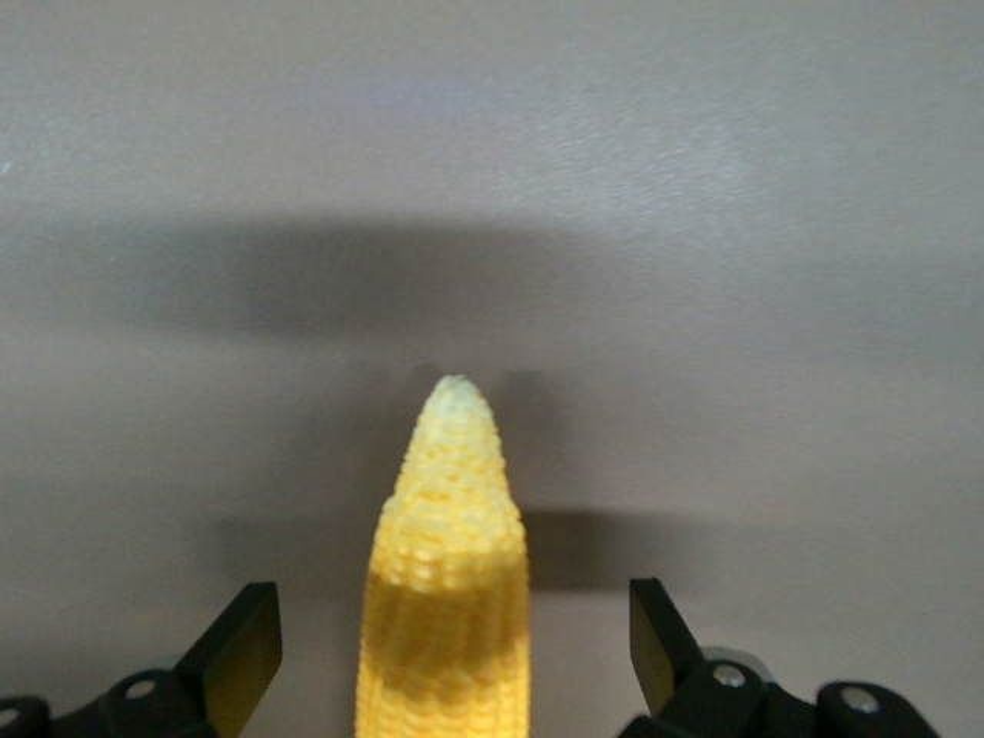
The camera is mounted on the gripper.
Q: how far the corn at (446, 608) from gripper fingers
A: 3.2 centimetres
